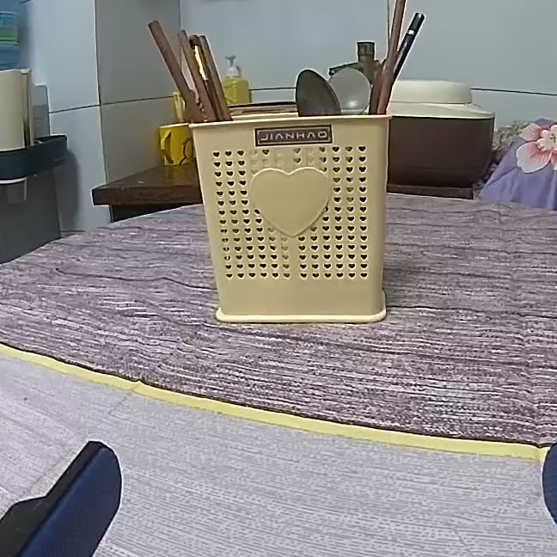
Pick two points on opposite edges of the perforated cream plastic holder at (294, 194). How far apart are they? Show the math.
Actual span ≈ 12.9 cm
Opposite edges: (205, 218), (383, 218)
Span in the image = 383 - 205 = 178 px
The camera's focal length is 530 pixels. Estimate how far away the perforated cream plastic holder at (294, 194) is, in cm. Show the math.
Distance from the camera = focal length × actual span / span in the image = 530 × 12.9 / 178 = 38.4 cm
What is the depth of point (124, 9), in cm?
106.3
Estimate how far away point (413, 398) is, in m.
0.30
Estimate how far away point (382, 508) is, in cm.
22.2
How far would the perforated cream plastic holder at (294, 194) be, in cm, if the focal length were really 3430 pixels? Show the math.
Distance from the camera = focal length × actual span / span in the image = 3430 × 12.9 / 178 = 248.6 cm
